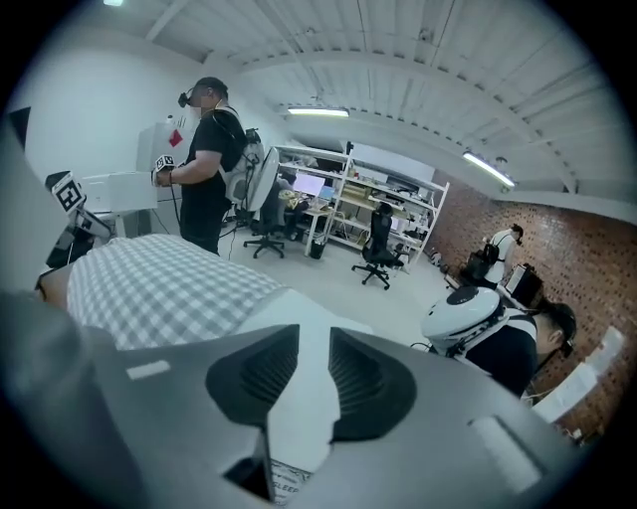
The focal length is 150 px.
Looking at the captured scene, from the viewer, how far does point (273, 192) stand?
1.910 meters
